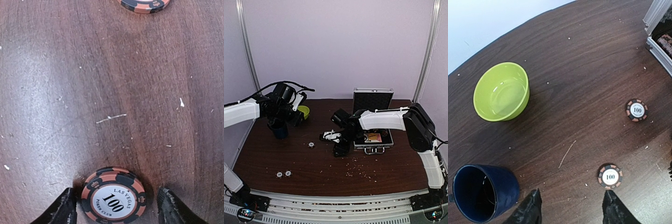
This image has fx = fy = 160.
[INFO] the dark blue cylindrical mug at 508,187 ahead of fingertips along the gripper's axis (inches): 3.3
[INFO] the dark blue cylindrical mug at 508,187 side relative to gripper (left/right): left
